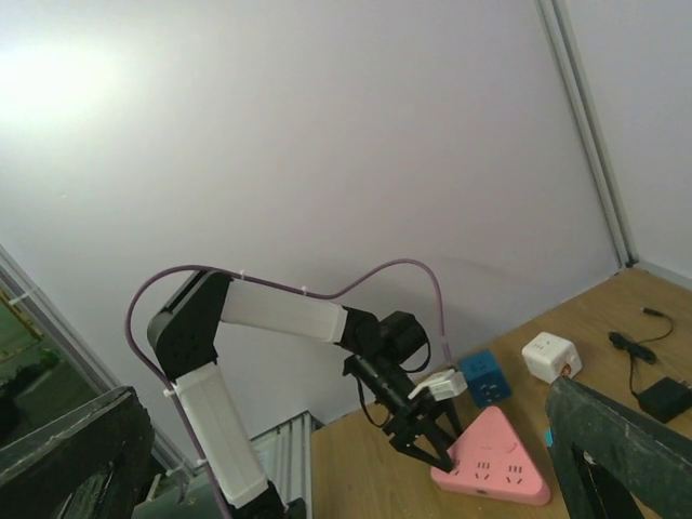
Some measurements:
does the camera sit more than 0.12 metres from the spot at [673, 474]
a. No b. Yes
Answer: a
Could you estimate how far the spot at [208, 346] is from the camera?
a. 0.50 metres b. 1.55 metres c. 2.74 metres d. 0.88 metres
Answer: a
Say the depth of the spot at [162, 408].
a. 0.86 metres b. 1.92 metres c. 1.28 metres d. 2.88 metres
Answer: a
Which is closest to the camera between the spot at [369, 31] and the spot at [102, 341]?
a. the spot at [102, 341] b. the spot at [369, 31]
Answer: b
Estimate how far from the lens the spot at [224, 155] is.
a. 0.35 metres b. 0.70 metres
Answer: b
Along the viewing direction, how far away is the spot at [422, 291]?
a. 0.83 metres b. 2.64 metres c. 1.79 metres d. 1.22 metres
Answer: a
If I drew a straight line from the spot at [422, 291] to the spot at [162, 408], how long would it be?
a. 0.58 metres b. 0.36 metres
Answer: a
